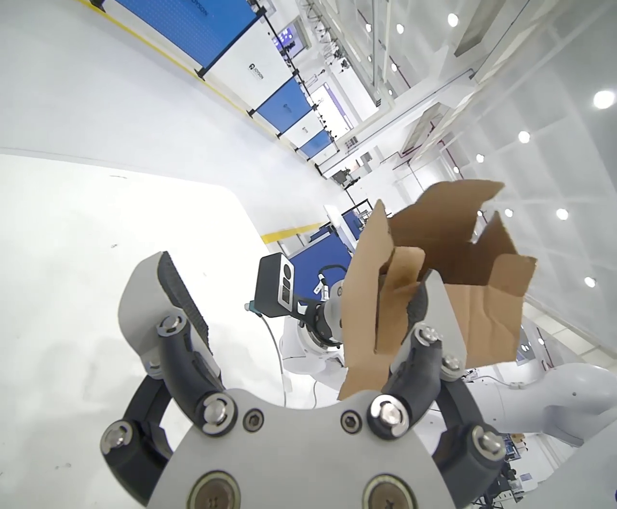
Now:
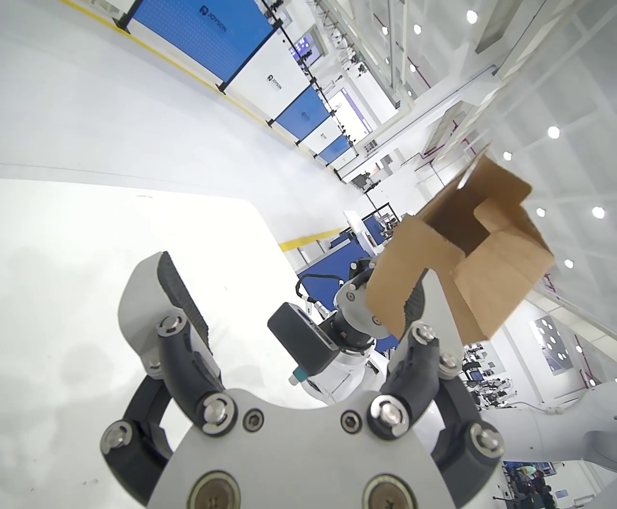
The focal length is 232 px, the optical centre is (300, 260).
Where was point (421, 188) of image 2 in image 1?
[398, 186]
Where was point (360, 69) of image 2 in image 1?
[343, 65]
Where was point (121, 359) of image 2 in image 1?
[98, 346]
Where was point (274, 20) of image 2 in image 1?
[258, 8]
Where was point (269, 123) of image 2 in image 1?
[249, 113]
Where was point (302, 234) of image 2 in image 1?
[283, 227]
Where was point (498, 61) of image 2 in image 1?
[476, 65]
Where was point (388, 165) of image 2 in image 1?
[367, 162]
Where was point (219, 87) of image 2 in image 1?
[198, 72]
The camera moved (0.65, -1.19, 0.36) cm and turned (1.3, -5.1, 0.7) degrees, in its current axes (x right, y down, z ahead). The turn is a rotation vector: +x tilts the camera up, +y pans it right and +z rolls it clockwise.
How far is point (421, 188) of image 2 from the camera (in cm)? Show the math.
Match in image 1: (398, 186)
Lens distortion: small
Without the rotation = (398, 186) rotated by (-1.3, 5.1, -0.7) degrees = (422, 187)
Shift in x = 422 − 421 = 1 px, too small to triangulate
Depth ≈ 645.3 cm
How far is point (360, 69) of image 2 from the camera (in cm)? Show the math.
Match in image 1: (343, 65)
Lens distortion: too large to triangulate
Depth ≈ 566.3 cm
